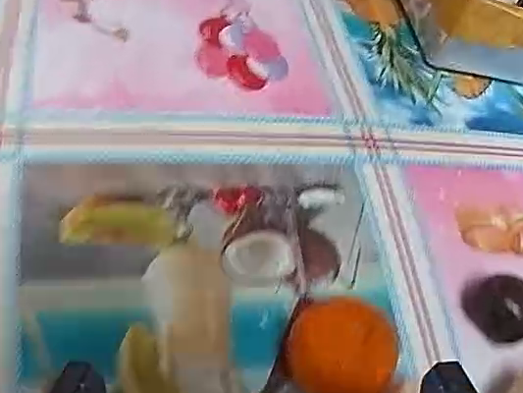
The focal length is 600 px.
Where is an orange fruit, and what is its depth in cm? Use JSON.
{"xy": [340, 351], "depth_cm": 16.5}
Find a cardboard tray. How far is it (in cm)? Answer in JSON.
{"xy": [471, 31], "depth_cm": 26.5}
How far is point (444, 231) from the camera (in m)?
0.232
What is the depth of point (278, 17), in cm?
27.7
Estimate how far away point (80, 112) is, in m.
0.215
